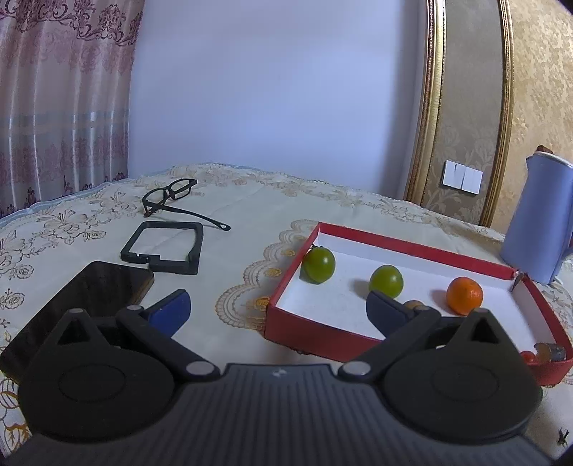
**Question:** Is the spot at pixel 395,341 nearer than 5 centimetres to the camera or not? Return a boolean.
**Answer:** false

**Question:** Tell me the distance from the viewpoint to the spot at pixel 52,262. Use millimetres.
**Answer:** 217 millimetres

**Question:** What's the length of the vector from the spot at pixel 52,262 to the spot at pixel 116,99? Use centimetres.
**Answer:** 108.8 centimetres

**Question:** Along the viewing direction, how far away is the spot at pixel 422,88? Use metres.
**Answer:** 0.735 metres

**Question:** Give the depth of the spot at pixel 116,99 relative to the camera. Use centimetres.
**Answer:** 95.9 centimetres

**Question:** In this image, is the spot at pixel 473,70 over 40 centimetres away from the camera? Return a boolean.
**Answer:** true

